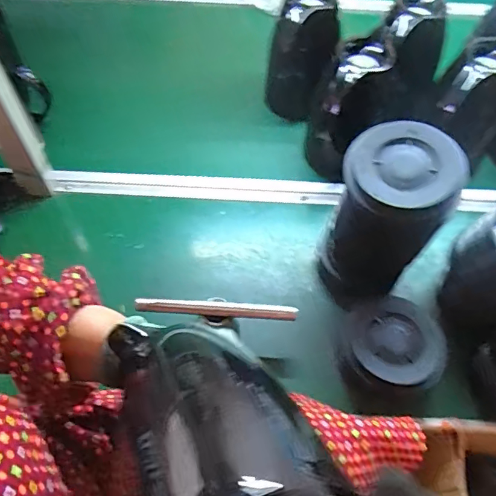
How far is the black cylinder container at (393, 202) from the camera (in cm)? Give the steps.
Opposite edges: (444, 131), (333, 298)
Actual size ≈ 25.1 cm
Apparent size = sqrt((444 - 333)^2 + (298 - 131)^2) = 201 px
Focal length ≈ 460 px
Distance = focal length * actual size / apparent size = 460 * 25.1 / 201 = 57.4 cm
